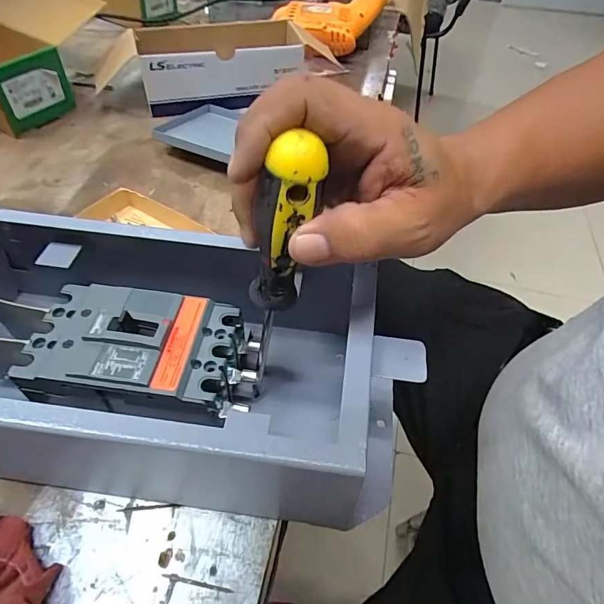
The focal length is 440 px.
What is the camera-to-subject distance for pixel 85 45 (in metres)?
0.74

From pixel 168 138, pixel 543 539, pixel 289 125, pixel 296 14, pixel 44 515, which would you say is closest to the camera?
pixel 289 125

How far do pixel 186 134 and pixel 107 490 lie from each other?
431 millimetres

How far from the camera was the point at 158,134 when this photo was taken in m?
0.53

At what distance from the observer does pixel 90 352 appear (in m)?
0.27

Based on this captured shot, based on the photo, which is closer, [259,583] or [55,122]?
[259,583]

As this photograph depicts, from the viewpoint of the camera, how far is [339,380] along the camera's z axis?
352mm

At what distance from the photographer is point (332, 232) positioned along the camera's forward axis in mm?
199

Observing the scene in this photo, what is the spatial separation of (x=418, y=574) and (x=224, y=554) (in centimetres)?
21.3

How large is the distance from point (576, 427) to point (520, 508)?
6.0 centimetres

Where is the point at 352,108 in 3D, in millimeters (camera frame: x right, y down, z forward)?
(22, -86, 192)

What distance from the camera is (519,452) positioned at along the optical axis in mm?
288

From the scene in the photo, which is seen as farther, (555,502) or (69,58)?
(69,58)

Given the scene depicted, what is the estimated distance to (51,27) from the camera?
634mm

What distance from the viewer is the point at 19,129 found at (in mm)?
557

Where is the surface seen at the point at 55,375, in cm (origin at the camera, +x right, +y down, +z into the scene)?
(-14.7, 4.4, 26.5)

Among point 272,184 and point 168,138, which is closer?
point 272,184

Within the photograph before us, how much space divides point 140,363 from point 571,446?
0.26m

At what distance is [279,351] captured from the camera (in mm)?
363

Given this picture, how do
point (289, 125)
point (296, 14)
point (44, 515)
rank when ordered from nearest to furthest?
point (289, 125) < point (44, 515) < point (296, 14)

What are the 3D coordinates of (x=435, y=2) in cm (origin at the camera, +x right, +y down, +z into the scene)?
(50.9, -114.2, 163.8)

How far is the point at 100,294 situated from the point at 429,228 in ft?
0.73

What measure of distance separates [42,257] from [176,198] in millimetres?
202
